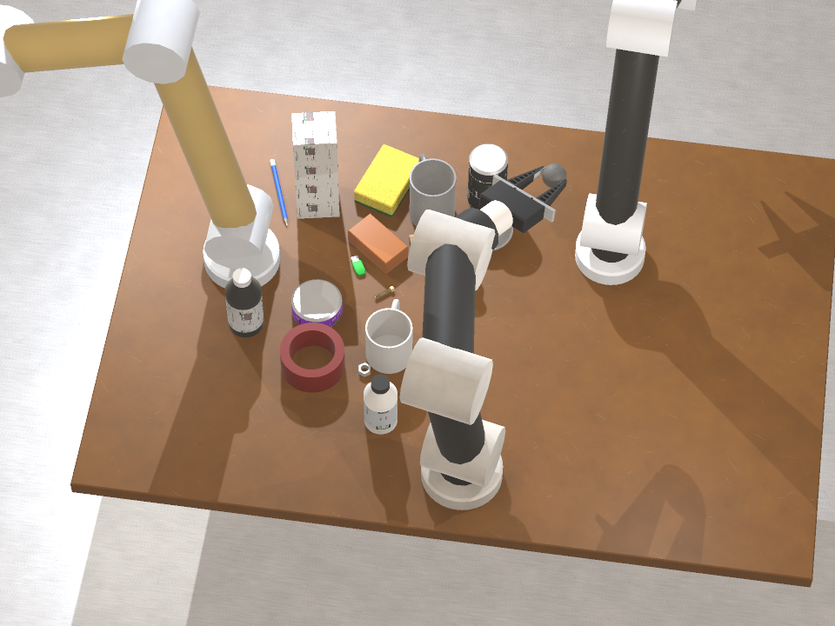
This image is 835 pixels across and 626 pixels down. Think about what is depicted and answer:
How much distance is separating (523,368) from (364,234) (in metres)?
0.362

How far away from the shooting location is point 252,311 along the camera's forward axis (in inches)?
170.77

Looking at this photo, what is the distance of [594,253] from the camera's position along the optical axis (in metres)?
4.445

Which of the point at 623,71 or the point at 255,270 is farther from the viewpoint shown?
the point at 255,270

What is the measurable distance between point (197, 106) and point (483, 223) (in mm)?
478

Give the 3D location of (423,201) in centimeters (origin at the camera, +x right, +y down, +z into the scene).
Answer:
(1.0, -18.9, 444.5)

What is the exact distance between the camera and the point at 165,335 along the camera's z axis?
4.399 meters

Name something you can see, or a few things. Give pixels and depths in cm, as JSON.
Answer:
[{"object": "pen", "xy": [279, 190], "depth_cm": 455.0}]

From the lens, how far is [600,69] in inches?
216.41

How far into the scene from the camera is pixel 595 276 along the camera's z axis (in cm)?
444.2

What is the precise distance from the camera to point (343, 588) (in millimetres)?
4844

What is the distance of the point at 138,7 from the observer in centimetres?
398.2

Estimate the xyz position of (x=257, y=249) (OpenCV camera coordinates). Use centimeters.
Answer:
(-26.3, -10.5, 434.6)

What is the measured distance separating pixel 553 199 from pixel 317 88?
4.492ft

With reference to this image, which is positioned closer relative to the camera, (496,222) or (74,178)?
(496,222)

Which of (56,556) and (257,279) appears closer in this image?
(257,279)

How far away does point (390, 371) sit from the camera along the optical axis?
171.46 inches

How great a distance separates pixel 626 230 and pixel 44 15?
68.08 inches
